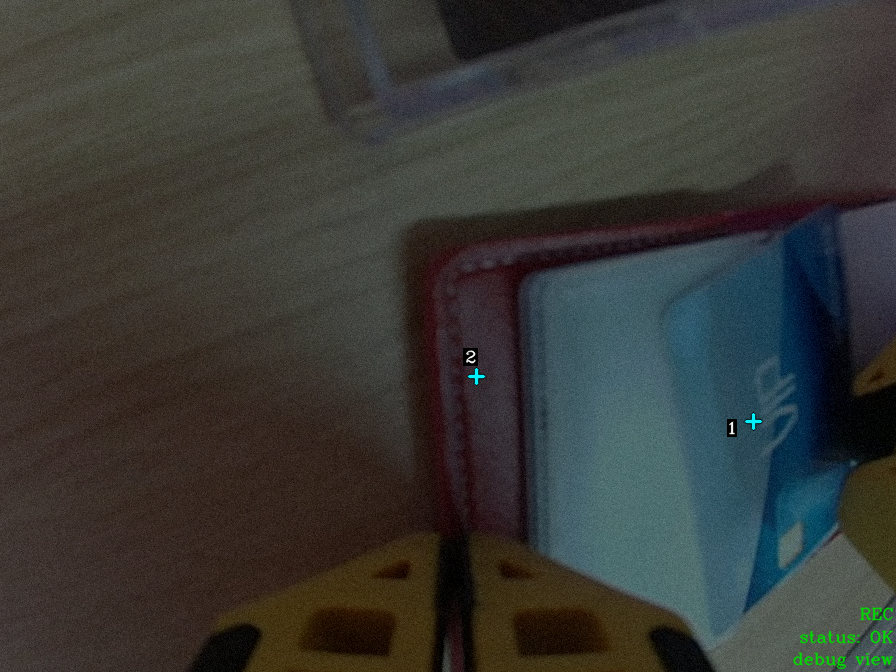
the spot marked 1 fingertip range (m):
0.06
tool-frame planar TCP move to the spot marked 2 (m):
right by 0.00 / up by 0.03
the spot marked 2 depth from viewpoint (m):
0.09
